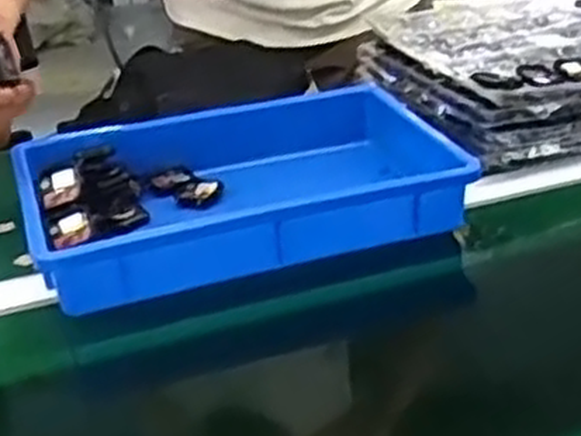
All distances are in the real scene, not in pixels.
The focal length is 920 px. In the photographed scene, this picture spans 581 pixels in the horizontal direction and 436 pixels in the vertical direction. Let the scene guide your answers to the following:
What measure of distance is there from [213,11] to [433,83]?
0.41m

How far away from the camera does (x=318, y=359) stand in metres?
1.31

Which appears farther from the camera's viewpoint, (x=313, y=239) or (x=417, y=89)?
(x=417, y=89)

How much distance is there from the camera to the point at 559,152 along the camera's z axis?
0.91 meters

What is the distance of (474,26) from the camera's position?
108.0 cm

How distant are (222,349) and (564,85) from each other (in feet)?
2.16

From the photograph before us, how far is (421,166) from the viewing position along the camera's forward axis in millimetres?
898

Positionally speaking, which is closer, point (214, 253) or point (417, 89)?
point (214, 253)

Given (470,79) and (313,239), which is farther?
(470,79)

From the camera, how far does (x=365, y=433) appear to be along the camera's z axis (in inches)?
54.66

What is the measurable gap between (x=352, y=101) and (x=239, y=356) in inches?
19.84

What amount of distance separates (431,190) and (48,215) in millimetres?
321

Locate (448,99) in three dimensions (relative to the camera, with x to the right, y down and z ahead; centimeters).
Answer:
(16.2, -12.2, 93.5)

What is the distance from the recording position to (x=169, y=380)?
1354 mm

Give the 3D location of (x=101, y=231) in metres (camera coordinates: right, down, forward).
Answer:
(-0.163, 0.012, 0.819)

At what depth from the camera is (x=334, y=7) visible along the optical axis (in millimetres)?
1218

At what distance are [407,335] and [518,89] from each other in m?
0.53

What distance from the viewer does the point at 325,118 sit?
99.5 cm

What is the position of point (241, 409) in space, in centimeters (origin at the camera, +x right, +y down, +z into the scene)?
(-7.2, 28.6, 136.5)

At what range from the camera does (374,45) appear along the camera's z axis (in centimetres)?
107.0

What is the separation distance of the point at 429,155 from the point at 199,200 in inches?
9.07
